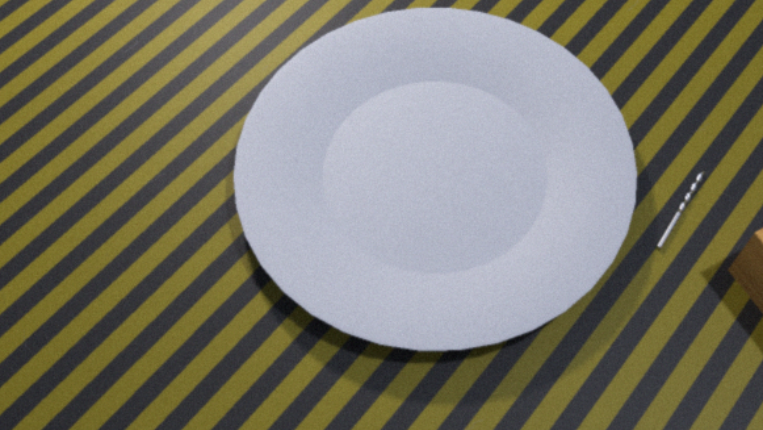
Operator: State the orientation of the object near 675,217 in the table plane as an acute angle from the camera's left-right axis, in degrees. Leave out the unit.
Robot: 55
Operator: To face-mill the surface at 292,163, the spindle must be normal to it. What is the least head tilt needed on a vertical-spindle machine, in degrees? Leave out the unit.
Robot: 16
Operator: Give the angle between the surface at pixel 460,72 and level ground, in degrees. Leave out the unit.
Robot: 19
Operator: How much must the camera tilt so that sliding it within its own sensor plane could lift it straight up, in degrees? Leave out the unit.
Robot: 61
